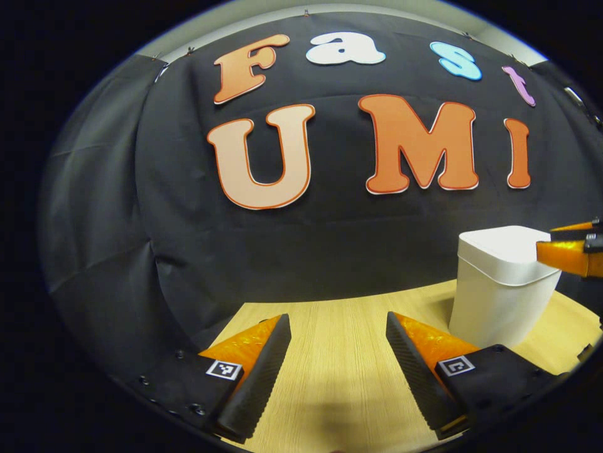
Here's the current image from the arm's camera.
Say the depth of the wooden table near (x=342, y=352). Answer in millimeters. about 386 mm
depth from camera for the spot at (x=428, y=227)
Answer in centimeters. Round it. about 51 cm
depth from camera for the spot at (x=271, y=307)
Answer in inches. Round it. about 26 in
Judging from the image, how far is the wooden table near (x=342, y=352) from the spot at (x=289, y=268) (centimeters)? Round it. about 32 cm
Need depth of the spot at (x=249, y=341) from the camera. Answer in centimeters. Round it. about 10 cm
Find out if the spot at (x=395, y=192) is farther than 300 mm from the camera yes
